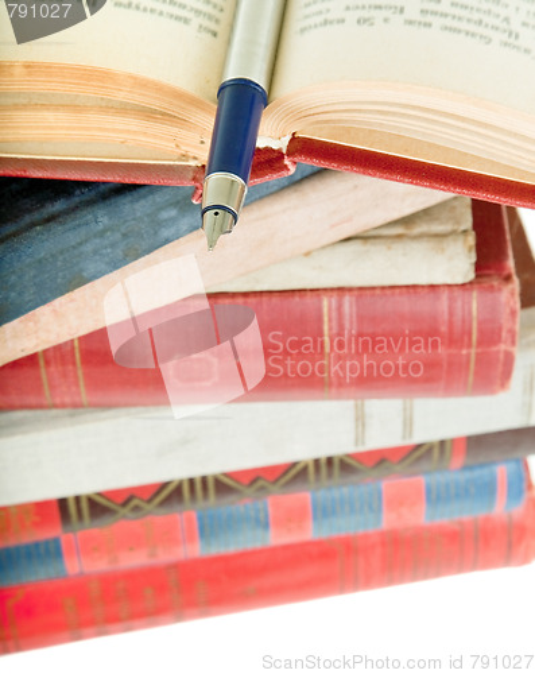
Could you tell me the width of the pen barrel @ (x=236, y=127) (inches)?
0.5
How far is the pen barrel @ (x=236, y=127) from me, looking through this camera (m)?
0.316
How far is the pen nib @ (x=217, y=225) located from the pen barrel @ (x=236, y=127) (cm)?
3.2
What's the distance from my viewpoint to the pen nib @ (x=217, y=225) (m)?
0.304
